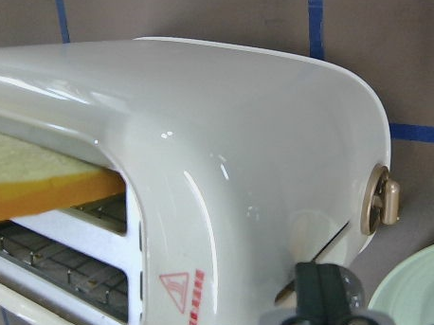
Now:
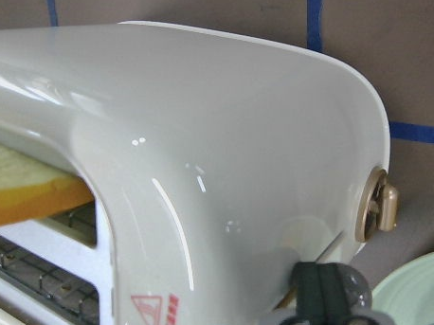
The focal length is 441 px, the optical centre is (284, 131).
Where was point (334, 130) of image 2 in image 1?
[340, 127]
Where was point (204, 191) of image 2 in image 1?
[227, 178]
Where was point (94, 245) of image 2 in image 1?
[124, 233]
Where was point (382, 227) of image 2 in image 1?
[386, 221]
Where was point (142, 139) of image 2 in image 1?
[170, 133]
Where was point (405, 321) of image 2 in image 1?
[412, 312]
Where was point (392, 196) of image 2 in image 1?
[394, 190]
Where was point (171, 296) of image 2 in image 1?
[197, 271]
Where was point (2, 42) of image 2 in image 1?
[34, 53]
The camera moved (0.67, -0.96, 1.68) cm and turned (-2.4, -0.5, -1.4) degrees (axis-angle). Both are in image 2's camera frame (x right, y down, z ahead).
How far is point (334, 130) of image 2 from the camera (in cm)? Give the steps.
Same point in image 1: (340, 127)
Lens distortion: small
Without the rotation = (340, 127) rotated by (2.4, 0.5, 1.4) degrees = (344, 110)
Parallax in y = 110 − 130 = -20 px
Pixels from centre = 110 − 131 = -21 px
Depth = (focal length × move down − pixels from centre × move ahead) ÷ parallax = (441 × (-0.96) − (-21) × 1.68) ÷ (-20) = (-423.36 − (-35.28)) ÷ (-20) = -388.08 ÷ (-20) = 19.4 cm
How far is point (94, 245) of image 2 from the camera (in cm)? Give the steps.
Same point in image 1: (124, 233)
Lens distortion: small
Without the rotation = (124, 233) rotated by (2.4, 0.5, 1.4) degrees = (127, 210)
Parallax in y = 210 − 245 = -35 px
Pixels from centre = 210 − 131 = 79 px
Depth = (focal length × move down − pixels from centre × move ahead) ÷ parallax = (441 × (-0.96) − 79 × 1.68) ÷ (-35) = (-423.36 − 132.72) ÷ (-35) = -556.08 ÷ (-35) = 15.9 cm
